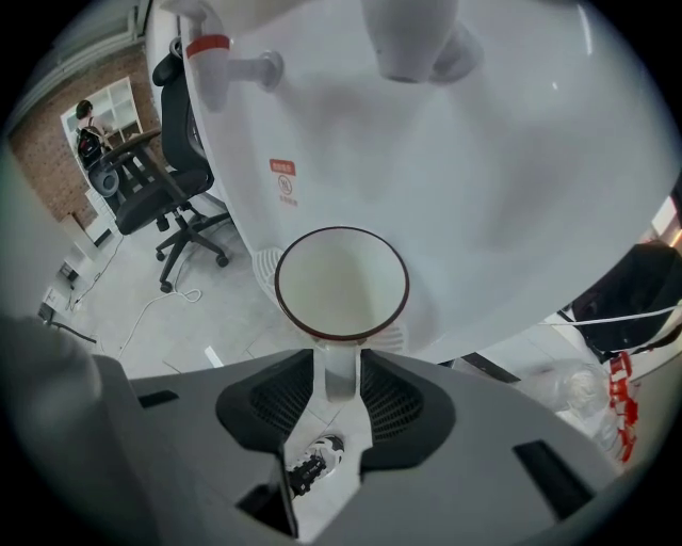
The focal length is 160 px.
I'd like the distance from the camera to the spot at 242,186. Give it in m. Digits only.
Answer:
0.145
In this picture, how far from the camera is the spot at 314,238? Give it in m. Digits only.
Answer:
0.110
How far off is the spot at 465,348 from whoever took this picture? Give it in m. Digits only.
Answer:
0.095
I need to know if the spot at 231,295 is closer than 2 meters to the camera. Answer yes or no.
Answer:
Yes.
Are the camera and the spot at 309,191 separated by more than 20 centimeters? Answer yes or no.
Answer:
No.
